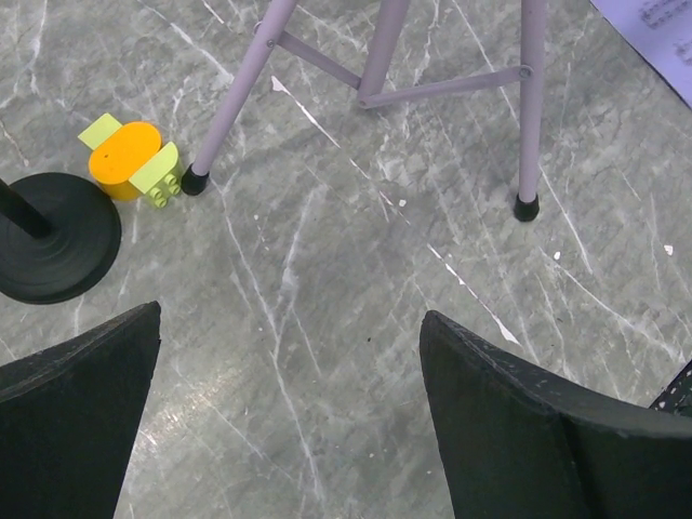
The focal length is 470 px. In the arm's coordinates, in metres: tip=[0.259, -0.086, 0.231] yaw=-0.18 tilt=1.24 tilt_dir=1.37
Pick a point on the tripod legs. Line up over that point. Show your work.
Tripod legs: pixel (530, 108)
Spot straight below the gripper: (284, 384)
Gap right in the image ≈ 0.161 m
Gap up in the image ≈ 0.171 m
Image right, in the arm's axes = (cos(yaw), sin(yaw)) = (cos(-0.18), sin(-0.18)) = (0.984, -0.179)
Image up, in the arm's axes = (-sin(yaw), cos(yaw)) = (0.179, 0.984)
Move = gap right · image right + gap up · image up = 0.161 · (0.984, -0.179) + 0.171 · (0.179, 0.984) = (0.189, 0.139) m
New position = tip + move = (0.259, -0.086) + (0.189, 0.139) = (0.448, 0.053) m
Distance to move = √(0.189² + 0.139²) = 0.235 m
Lined up before the move (within 0.02 m)? 0.235 ≥ 0.02, so no
